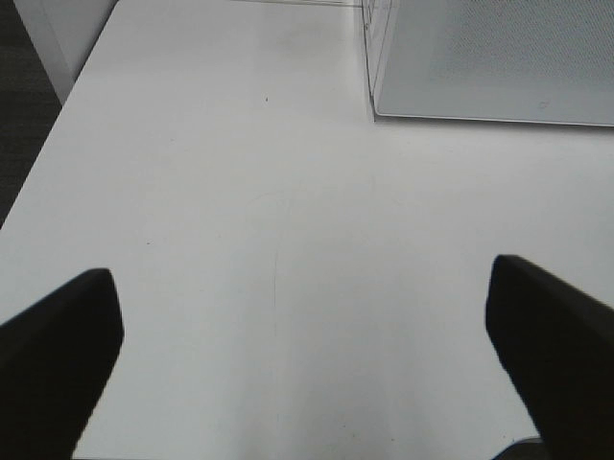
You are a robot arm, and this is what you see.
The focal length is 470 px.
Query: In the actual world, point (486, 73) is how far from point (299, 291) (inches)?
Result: 11.6
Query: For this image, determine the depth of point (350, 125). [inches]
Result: 21.7
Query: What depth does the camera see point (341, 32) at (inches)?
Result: 26.5
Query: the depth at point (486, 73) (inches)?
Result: 19.3
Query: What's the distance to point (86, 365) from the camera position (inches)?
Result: 4.1
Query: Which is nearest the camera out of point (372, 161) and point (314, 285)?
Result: point (314, 285)
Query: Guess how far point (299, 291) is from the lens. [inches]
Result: 16.3
